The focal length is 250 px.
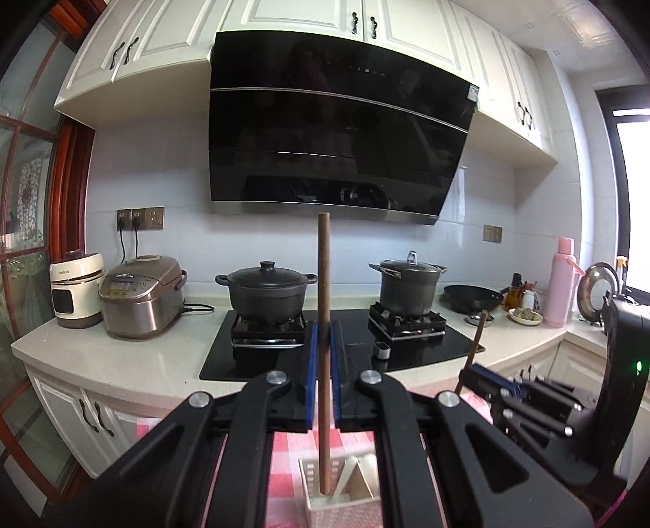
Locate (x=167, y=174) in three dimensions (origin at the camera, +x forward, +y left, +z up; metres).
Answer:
(0.841, 0.645, 0.386)

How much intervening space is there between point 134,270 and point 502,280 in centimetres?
181.7

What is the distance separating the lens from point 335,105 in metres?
0.654

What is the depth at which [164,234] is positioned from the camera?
0.883 meters

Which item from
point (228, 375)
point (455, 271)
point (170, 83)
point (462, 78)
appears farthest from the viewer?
point (455, 271)

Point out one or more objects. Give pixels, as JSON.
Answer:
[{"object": "pink bottle", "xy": [563, 282]}, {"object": "brown wooden chopstick", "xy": [323, 293]}, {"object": "white slotted utensil holder", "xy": [325, 506]}]

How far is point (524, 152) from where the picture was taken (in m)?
0.888

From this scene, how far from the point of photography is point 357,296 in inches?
43.02

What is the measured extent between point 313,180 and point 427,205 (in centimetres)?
47.7

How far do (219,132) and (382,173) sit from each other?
0.568m

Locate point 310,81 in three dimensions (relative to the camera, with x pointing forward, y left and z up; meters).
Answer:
(0.591, 0.041, 0.548)

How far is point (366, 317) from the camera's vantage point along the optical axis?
92.3cm

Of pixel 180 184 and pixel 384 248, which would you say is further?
pixel 384 248

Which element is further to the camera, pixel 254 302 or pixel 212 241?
pixel 212 241

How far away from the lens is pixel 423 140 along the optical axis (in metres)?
0.757

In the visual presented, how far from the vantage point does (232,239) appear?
948 mm

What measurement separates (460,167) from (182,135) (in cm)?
132.6

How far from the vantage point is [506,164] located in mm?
1151
